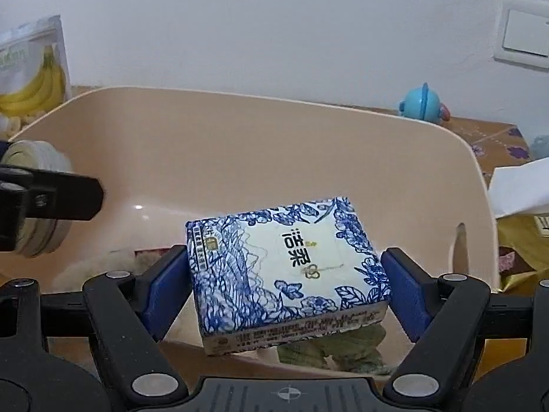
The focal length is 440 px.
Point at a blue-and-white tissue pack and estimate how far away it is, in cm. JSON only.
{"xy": [287, 273], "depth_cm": 12.7}
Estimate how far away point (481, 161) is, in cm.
47.6
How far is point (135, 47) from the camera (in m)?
0.604
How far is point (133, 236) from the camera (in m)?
0.359
